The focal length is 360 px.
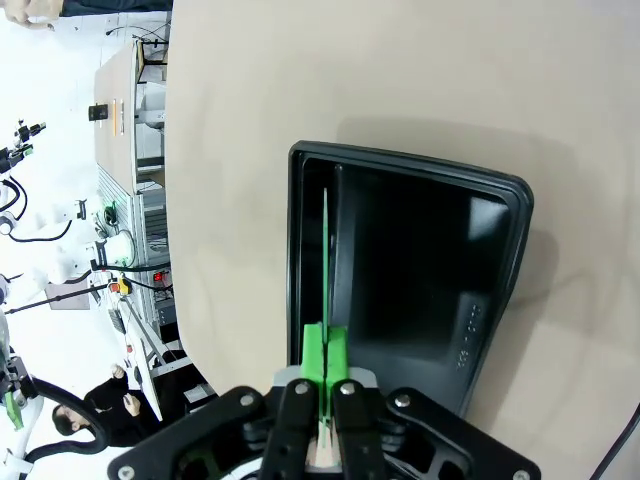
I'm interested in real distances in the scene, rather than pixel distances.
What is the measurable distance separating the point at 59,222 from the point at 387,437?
2.38 m

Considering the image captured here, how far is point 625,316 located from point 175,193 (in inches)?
18.78

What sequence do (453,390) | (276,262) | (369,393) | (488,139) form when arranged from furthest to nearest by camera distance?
(276,262) > (453,390) > (488,139) > (369,393)

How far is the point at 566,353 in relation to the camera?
135mm

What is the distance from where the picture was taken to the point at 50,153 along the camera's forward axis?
2119 millimetres

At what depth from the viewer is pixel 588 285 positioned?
0.407 feet

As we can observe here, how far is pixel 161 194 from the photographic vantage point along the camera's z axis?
1.40 metres

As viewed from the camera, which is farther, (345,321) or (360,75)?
(345,321)

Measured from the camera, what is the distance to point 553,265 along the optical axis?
13.6cm

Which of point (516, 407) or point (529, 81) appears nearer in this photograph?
point (529, 81)

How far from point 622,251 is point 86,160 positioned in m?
3.07

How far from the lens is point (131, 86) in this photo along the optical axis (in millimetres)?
1084

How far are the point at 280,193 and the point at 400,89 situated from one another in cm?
12.9

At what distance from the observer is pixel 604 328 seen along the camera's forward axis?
0.393 ft

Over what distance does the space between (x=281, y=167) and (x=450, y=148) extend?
139 mm

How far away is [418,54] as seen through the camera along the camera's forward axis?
0.531 ft

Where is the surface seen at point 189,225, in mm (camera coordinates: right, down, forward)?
(-164, -29, 428)

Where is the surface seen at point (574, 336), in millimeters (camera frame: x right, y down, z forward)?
(116, 40, 132)

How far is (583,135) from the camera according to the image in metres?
0.11

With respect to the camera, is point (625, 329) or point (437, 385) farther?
point (437, 385)

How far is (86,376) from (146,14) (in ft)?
10.77

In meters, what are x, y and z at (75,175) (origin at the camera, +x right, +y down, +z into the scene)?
(-1.931, -0.578, 2.316)

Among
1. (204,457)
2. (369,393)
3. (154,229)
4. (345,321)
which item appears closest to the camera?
(204,457)
